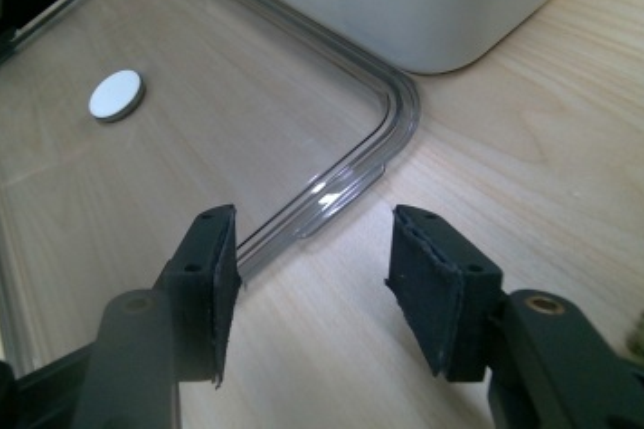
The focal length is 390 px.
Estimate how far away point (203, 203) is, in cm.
17.5
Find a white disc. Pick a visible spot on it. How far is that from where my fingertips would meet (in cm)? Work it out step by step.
Where the fingertips would meet: pixel (310, 233), depth: about 11.2 cm
White disc: pixel (116, 96), depth: about 22.7 cm
Ahead = object depth - fingertip depth = 22.7 - 11.2 = 11.5 cm
Right of the fingertips: about -10.3 cm
Down from the fingertips: about -7.2 cm
Total distance = sqrt(ahead^2 + right^2 + down^2) = sqrt(11.5^2 + (-10.3)^2 + (-7.2)^2) = 17.0 cm
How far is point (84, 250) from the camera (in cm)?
18.6
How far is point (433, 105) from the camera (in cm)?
15.9
